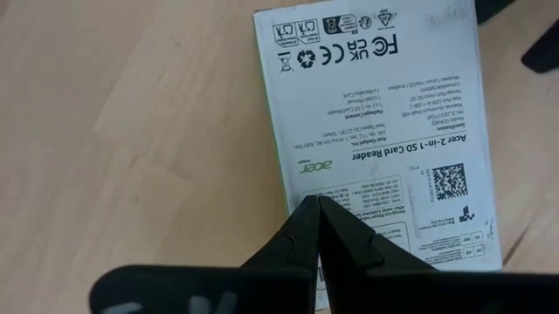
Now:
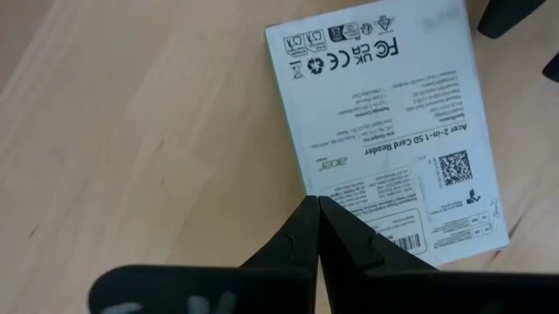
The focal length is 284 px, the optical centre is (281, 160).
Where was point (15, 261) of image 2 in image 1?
out of view
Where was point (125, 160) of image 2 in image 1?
[96, 176]
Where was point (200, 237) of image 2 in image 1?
[180, 258]
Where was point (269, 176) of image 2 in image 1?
[253, 190]
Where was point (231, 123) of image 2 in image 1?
[210, 134]
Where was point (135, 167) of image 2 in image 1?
[107, 183]
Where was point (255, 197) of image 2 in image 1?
[239, 213]
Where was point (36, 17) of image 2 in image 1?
out of view
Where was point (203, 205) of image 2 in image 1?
[182, 223]
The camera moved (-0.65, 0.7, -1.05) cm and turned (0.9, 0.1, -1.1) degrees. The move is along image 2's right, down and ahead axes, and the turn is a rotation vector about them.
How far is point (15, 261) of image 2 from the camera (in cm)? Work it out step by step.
Same point in image 1: out of view, so can't triangulate
Estimated depth ≈ 12.0 cm
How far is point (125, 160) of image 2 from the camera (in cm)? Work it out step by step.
Same point in image 1: (96, 176)
Lens distortion: small
With the camera's turn undone = (96, 176) rotated by (-0.9, -0.1, 1.1) degrees = (95, 177)
Shift in x = 95 − 125 = -30 px
Pixels from centre = 95 − 281 = -186 px
Depth = (focal length × move right − pixels from centre × move ahead) ÷ shift = (284 × (-0.65) − (-186) × (-1.05)) ÷ (-30) = (-184.6 − 195.3) ÷ (-30) = -379.9 ÷ (-30) = 12.7 cm
